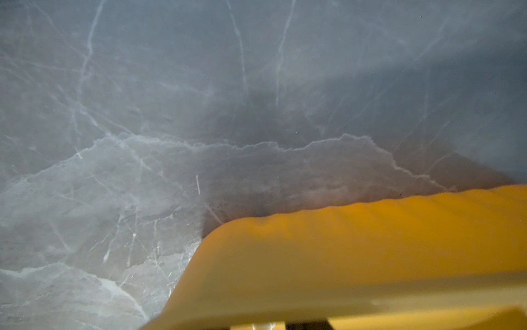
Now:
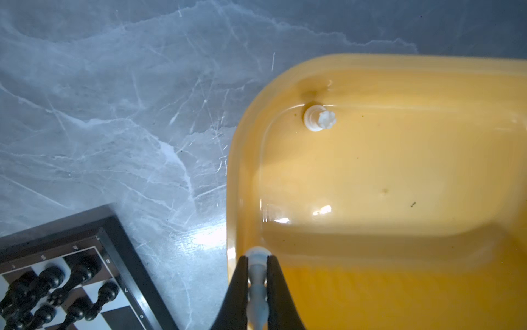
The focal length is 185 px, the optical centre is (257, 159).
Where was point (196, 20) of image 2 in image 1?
[99, 159]
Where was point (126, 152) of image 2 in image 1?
[69, 292]
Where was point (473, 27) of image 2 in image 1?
[442, 103]
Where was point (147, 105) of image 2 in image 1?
[75, 248]
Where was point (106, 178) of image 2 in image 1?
[57, 317]
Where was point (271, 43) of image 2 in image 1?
[190, 167]
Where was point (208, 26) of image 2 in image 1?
[114, 163]
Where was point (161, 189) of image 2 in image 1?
[115, 320]
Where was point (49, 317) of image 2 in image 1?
out of view
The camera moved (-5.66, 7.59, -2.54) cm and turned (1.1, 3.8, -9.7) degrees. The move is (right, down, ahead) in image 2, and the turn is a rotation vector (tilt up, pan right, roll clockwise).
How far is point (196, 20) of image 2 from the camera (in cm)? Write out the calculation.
In image 1: (99, 159)
Lens distortion: small, but non-square pixels can throw off triangulation
Depth by eye ≈ 12.8 cm
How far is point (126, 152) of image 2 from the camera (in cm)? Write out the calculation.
In image 1: (69, 292)
Lens distortion: small, but non-square pixels can throw off triangulation
Depth by eye ≈ 15.3 cm
